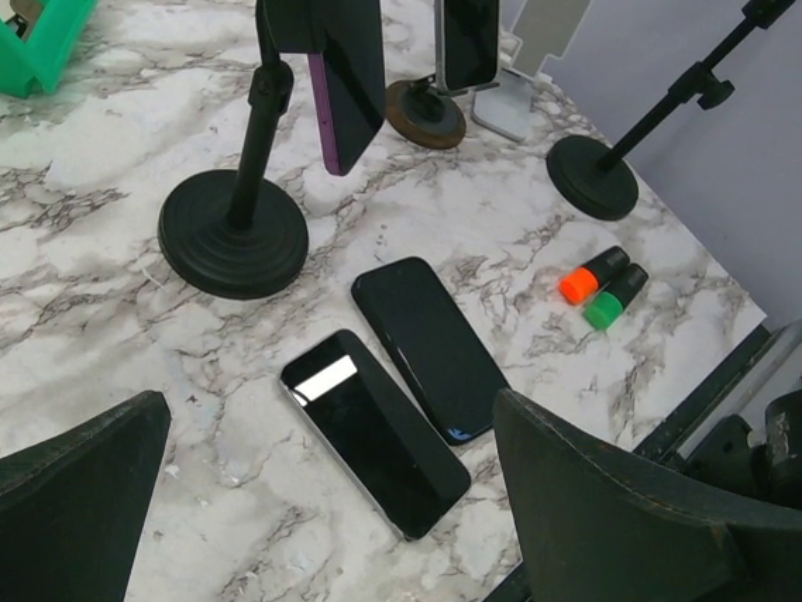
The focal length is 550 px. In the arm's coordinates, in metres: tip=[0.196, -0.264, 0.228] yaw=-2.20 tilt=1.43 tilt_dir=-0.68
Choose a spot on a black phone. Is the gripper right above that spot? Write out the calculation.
Black phone: pixel (365, 418)
Spot straight below the gripper: (221, 545)
Gap right in the picture ≈ 0.086 m
Gap up in the picture ≈ 0.086 m
Picture right, in the arm's axes = (cos(yaw), sin(yaw)) = (cos(-2.20), sin(-2.20)) = (-0.589, -0.808)
Picture up, in the arm's axes = (-sin(yaw), cos(yaw)) = (0.808, -0.589)
Move = gap right * picture right + gap up * picture up = 0.086 * (-0.589, -0.808) + 0.086 * (0.808, -0.589) = (0.019, -0.120) m
Goal = tip + move = (0.196, -0.264) + (0.019, -0.120) = (0.215, -0.384) m
Distance to move = sqrt(0.019^2 + (-0.120)^2) = 0.121 m
Lined up (within 0.02 m)? 0.121 >= 0.02, so no
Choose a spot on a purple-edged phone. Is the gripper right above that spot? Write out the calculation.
Purple-edged phone: pixel (348, 69)
Spot straight below the gripper: (221, 545)
Gap right in the picture ≈ 0.011 m
Gap up in the picture ≈ 0.182 m
Picture right, in the arm's axes = (cos(yaw), sin(yaw)) = (cos(-2.20), sin(-2.20)) = (-0.589, -0.808)
Picture up, in the arm's axes = (-sin(yaw), cos(yaw)) = (0.808, -0.589)
Move = gap right * picture right + gap up * picture up = 0.011 * (-0.589, -0.808) + 0.182 * (0.808, -0.589) = (0.141, -0.116) m
Goal = tip + move = (0.196, -0.264) + (0.141, -0.116) = (0.337, -0.380) m
Distance to move = sqrt(0.141^2 + (-0.116)^2) = 0.183 m
Lined up (within 0.02 m)? 0.183 >= 0.02, so no
